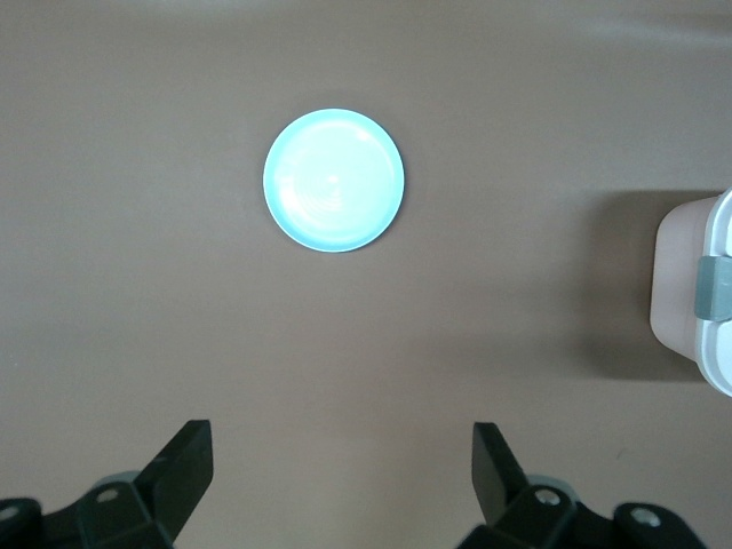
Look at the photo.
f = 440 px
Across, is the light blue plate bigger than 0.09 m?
Yes
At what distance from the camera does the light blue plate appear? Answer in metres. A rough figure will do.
That's 0.59 m.
